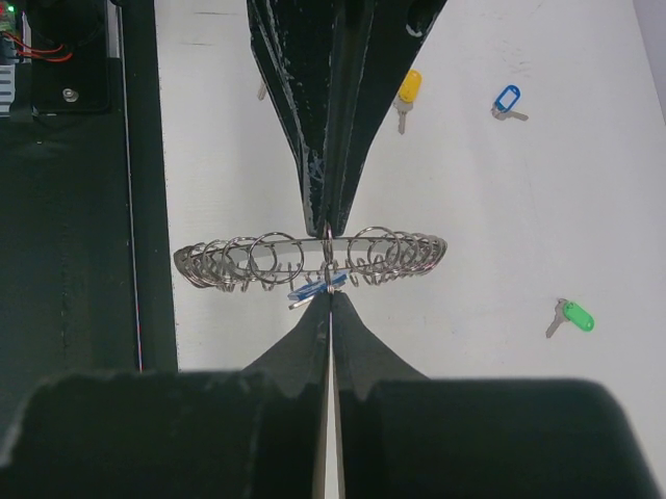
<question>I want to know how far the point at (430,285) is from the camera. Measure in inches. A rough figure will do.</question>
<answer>18 in.</answer>
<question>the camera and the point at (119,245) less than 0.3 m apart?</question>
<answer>No</answer>
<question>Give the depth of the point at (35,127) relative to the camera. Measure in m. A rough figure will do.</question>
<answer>I'd estimate 0.40 m.</answer>
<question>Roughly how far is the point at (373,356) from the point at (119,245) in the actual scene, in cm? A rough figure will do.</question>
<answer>~39 cm</answer>
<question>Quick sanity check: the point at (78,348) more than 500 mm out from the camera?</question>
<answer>No</answer>
